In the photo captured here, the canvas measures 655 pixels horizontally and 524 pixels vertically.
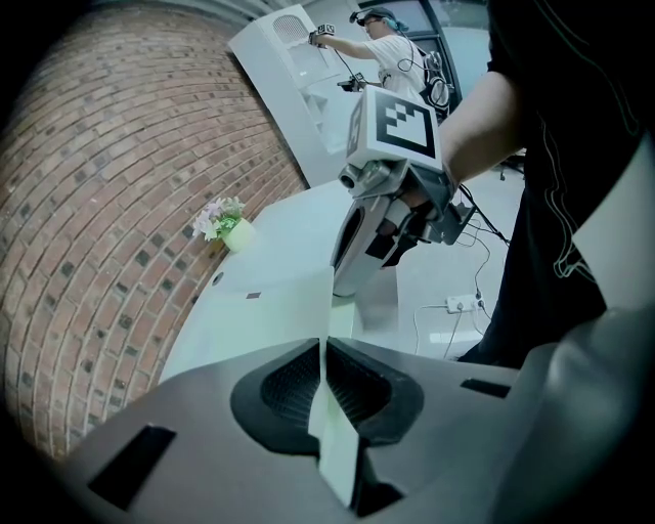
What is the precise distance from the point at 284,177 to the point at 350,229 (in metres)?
1.040

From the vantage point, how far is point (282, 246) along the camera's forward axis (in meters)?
0.415

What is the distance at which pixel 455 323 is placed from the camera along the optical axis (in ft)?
2.064

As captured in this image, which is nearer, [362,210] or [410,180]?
[410,180]

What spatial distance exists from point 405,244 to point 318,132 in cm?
110.6

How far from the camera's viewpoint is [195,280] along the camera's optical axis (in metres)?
0.465

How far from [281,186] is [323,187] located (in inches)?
20.14

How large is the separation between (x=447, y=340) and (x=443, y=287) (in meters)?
0.318

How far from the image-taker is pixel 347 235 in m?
0.170

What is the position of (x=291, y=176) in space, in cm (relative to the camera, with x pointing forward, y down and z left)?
(106.9, -64.4, 24.3)

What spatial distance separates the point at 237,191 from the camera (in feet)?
2.156

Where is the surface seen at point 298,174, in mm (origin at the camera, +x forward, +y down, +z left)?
(1161, -715, 205)

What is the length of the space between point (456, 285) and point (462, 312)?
0.590 feet

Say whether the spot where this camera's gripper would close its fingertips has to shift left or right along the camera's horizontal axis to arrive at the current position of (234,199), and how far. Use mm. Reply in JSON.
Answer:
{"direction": "left", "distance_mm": 336}

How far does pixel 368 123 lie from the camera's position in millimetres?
81

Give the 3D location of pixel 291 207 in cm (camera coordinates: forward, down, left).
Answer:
(59.6, -21.9, 13.0)

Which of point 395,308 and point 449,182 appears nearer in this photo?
point 449,182

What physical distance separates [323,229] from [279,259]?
0.441ft

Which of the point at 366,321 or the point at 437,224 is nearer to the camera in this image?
the point at 437,224

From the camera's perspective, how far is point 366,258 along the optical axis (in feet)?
0.416

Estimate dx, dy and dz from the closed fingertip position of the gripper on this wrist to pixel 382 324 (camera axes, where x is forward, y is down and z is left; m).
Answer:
(0.076, 0.030, -0.069)

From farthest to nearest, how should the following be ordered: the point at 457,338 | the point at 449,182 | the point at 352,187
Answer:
the point at 457,338 → the point at 352,187 → the point at 449,182

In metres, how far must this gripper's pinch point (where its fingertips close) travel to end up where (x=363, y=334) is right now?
0.099

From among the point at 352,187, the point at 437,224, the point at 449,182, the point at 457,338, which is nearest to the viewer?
the point at 449,182

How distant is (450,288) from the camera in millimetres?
756

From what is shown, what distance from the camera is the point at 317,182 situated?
113.7 centimetres

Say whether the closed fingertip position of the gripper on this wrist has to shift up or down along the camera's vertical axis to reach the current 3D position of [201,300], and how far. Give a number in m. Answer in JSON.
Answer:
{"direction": "down", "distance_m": 0.078}
